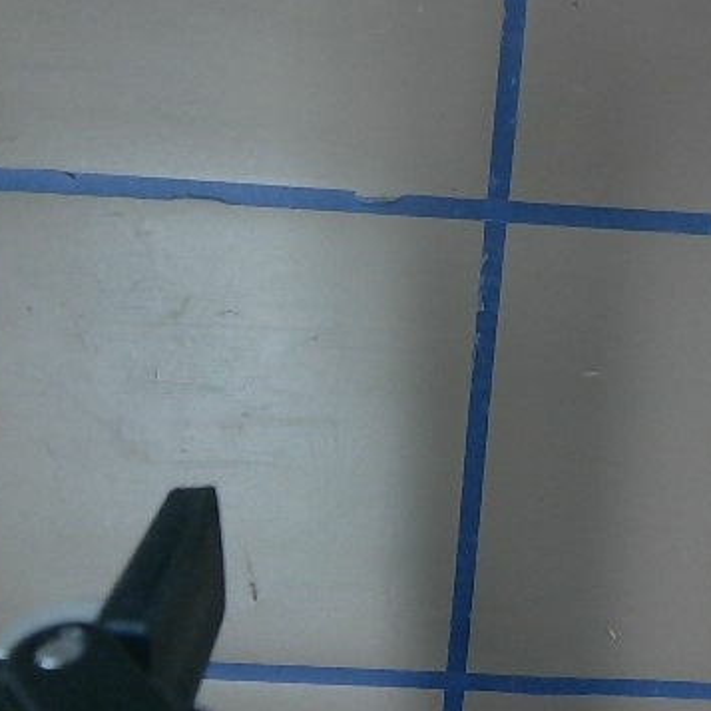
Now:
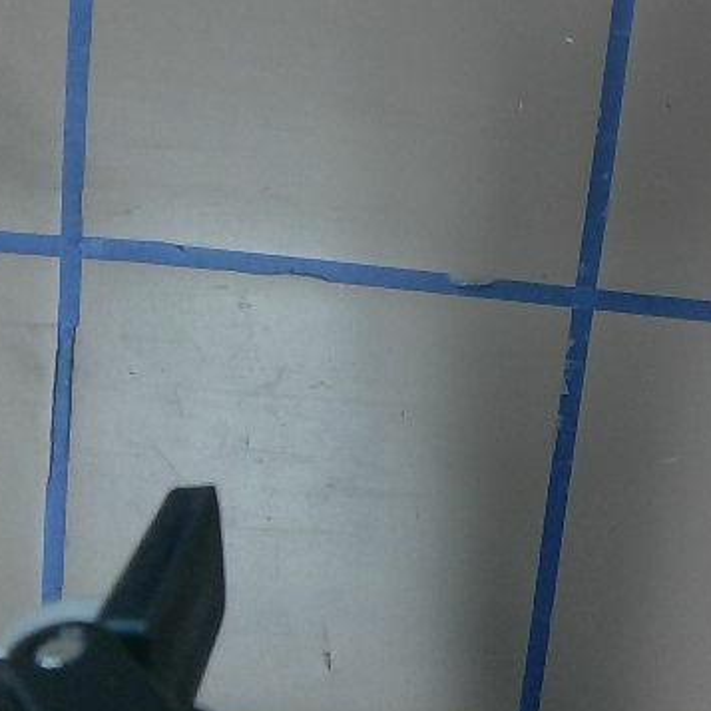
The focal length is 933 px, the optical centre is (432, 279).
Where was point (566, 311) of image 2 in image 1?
[479, 225]
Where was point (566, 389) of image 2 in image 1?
[482, 305]
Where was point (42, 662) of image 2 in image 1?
on the gripper
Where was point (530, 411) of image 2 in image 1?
[446, 330]
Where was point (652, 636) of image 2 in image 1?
[581, 552]
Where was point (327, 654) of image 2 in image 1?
[253, 585]
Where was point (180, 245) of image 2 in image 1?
[70, 172]
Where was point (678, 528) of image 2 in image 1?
[602, 443]
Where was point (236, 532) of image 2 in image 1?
[150, 467]
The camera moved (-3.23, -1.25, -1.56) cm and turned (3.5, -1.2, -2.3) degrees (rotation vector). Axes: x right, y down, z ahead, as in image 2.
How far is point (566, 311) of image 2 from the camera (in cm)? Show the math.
In image 1: (479, 225)
Lens distortion: small
Without the rotation = (479, 225) rotated by (-3.5, 1.2, 2.3) degrees = (500, 284)
Disparity in x = 500 - 566 = -66 px
Pixels from centre = 500 - 432 = 68 px
Depth = (focal length * move right - pixels from centre * move ahead) / disparity = (933 * (-3.23) - 68 * (-1.56)) / (-66) = (-3013.59 - (-106.08)) / (-66) = -2907.51 / (-66) = 44.1 cm
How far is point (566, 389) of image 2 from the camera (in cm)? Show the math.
In image 1: (482, 305)
Lens distortion: small
Without the rotation = (482, 305) rotated by (-3.5, 1.2, 2.3) degrees = (500, 365)
Disparity in x = 500 - 566 = -66 px
Pixels from centre = 500 - 432 = 68 px
Depth = (focal length * move right - pixels from centre * move ahead) / disparity = (933 * (-3.23) - 68 * (-1.56)) / (-66) = (-3013.59 - (-106.08)) / (-66) = -2907.51 / (-66) = 44.1 cm
